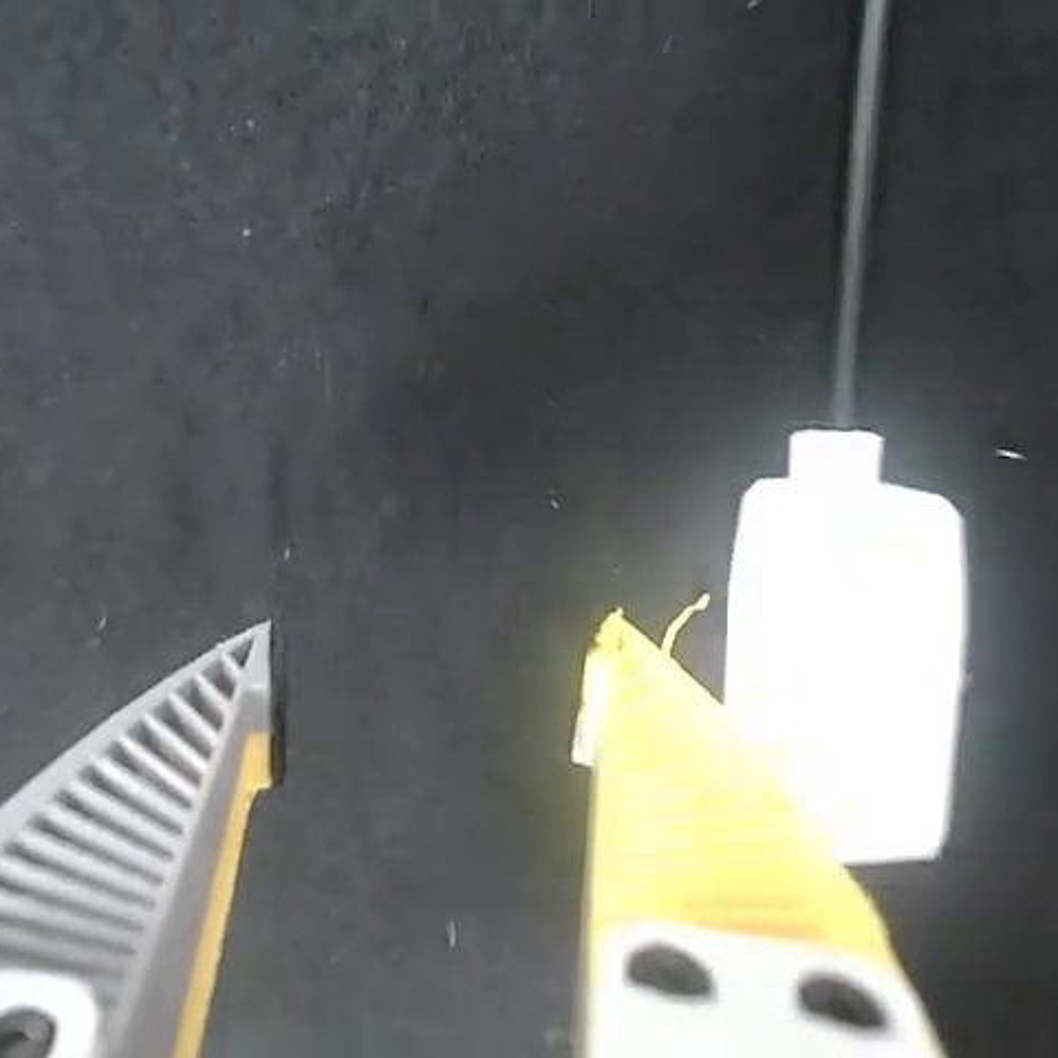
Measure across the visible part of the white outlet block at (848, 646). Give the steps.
Physical size ≈ 3.5 cm
Opposite edges: (725, 640), (963, 652)
Size in the image = √((963 - 725)² + (652 - 640)²) = 238 px
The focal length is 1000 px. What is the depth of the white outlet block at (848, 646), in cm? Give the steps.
Distance from the camera = focal length × physical size / size in the image = 1000 × 3.5 / 238 = 14.7 cm
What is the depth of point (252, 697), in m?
0.114
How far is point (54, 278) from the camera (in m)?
0.146
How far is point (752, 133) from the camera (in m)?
0.135
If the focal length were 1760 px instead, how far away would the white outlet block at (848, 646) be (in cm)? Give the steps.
Distance from the camera = focal length × physical size / size in the image = 1760 × 3.5 / 238 = 25.9 cm
